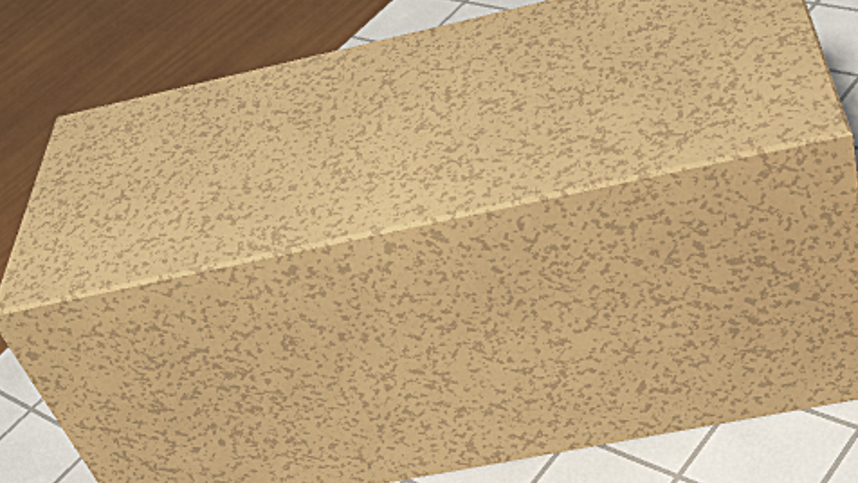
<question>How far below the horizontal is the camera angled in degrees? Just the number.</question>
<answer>38</answer>
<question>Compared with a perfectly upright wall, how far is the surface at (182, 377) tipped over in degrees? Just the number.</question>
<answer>0</answer>
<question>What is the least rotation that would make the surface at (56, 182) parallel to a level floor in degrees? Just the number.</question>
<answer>0</answer>
